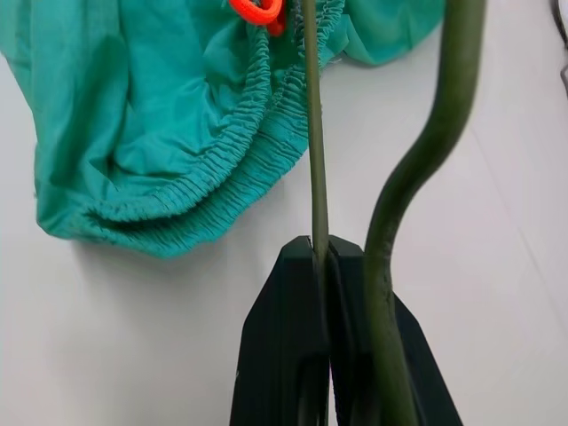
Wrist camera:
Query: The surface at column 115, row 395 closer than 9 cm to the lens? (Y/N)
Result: N
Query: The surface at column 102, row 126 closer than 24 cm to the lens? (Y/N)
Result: Y
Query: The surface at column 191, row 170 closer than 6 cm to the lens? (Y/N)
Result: N
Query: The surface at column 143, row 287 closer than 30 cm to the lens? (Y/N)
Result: Y
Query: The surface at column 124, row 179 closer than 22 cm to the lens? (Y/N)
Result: Y
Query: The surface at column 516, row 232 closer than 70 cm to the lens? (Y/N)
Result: Y
